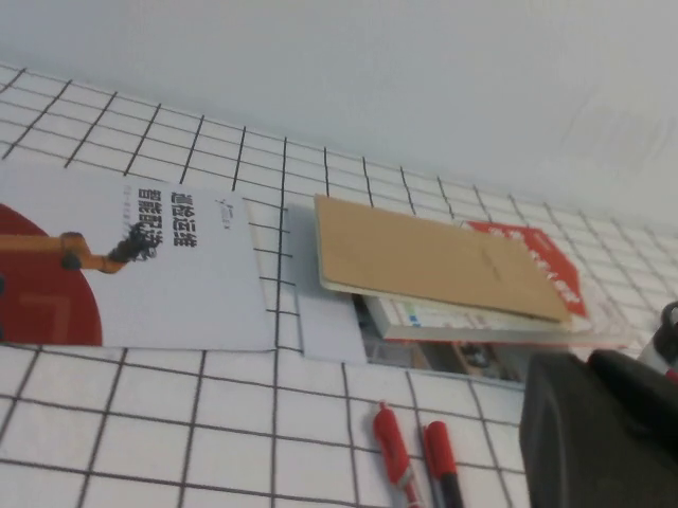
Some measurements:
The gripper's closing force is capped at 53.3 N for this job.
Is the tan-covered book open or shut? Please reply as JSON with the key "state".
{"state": "shut"}
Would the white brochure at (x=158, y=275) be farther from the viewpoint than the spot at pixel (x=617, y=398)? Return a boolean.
True
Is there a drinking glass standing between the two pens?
No, there isn't
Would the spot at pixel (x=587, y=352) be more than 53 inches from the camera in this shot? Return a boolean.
False
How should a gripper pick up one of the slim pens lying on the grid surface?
Pinch gently across its barrel
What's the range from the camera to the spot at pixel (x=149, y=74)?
28.1 inches
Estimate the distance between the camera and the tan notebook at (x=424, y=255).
22.0 inches
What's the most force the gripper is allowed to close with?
53.3 N
